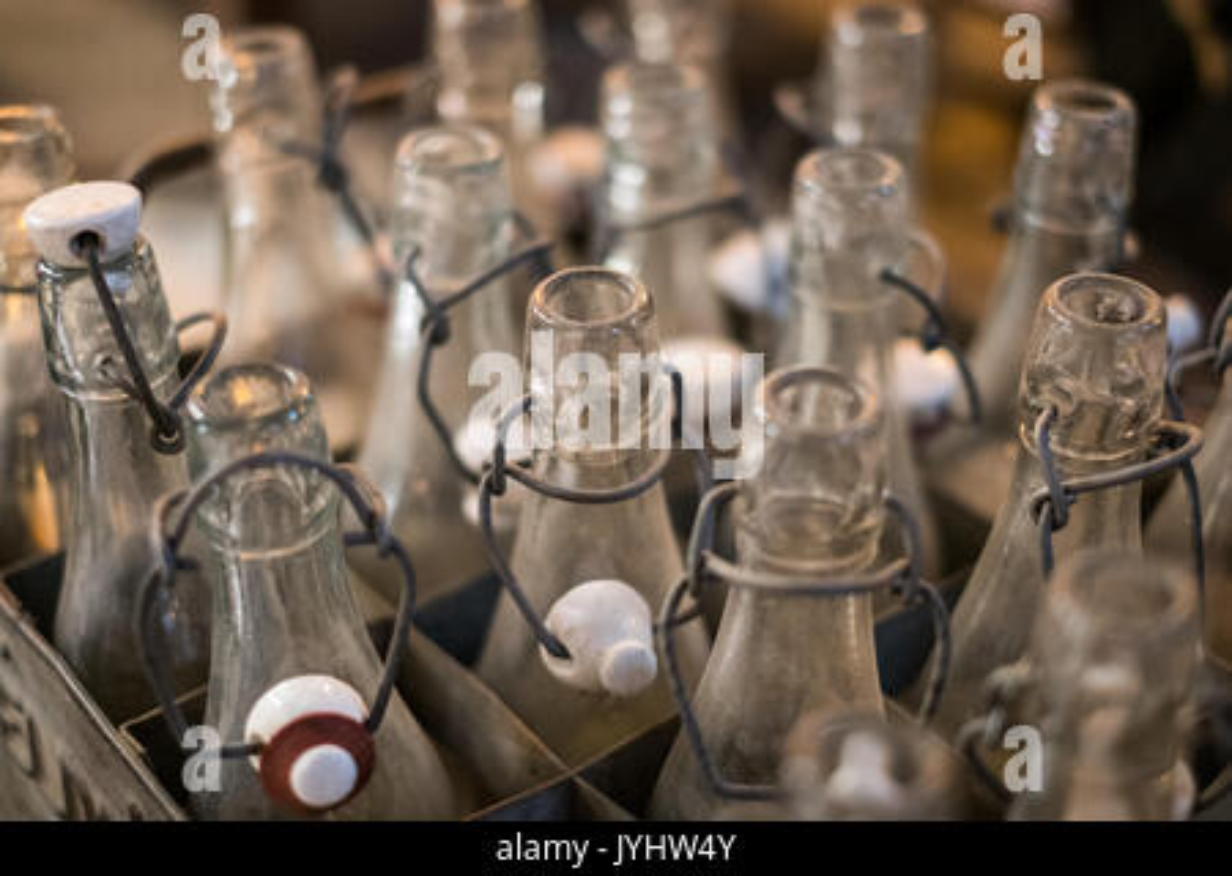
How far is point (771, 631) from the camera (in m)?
0.470
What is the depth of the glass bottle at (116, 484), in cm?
56.3
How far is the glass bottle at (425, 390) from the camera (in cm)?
67.3
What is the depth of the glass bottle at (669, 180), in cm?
73.1
